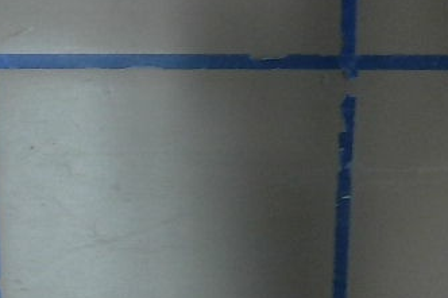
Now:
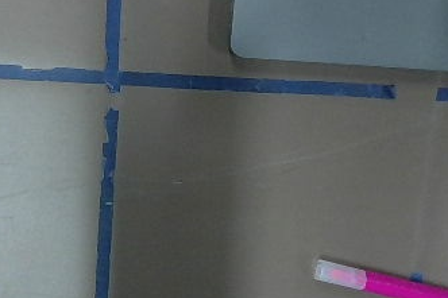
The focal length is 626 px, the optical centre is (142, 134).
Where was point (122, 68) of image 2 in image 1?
[359, 51]
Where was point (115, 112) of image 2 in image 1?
[352, 99]
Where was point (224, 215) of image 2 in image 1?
out of view
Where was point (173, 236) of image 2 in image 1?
[416, 230]
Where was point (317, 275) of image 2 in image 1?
out of view
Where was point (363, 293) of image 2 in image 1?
out of view
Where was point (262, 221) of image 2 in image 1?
out of view
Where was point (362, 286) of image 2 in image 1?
out of view
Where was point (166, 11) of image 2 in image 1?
out of view
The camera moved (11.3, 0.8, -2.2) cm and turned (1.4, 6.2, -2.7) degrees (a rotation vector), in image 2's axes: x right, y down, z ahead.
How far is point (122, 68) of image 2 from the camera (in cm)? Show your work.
Same point in image 1: (359, 51)
Lens distortion: small
Without the rotation = (359, 51) rotated by (-1.4, -6.2, 2.7) degrees = (288, 77)
Disparity in x = 288 − 122 = 166 px
Pixels from centre = 288 − 142 = 146 px
Depth = (focal length × move right − pixels from centre × move ahead) ÷ disparity = (626 × 11.3 − 146 × (-2.2)) ÷ 166 = (7073.8 − (-321.2)) ÷ 166 = 7395 ÷ 166 = 44.5 cm
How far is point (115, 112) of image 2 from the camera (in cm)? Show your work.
Same point in image 1: (352, 99)
Lens distortion: small
Without the rotation = (352, 99) rotated by (-1.4, -6.2, 2.7) degrees = (280, 123)
Disparity in x = 280 − 115 = 165 px
Pixels from centre = 280 − 142 = 138 px
Depth = (focal length × move right − pixels from centre × move ahead) ÷ disparity = (626 × 11.3 − 138 × (-2.2)) ÷ 165 = (7073.8 − (-303.6)) ÷ 165 = 7377.4 ÷ 165 = 44.7 cm
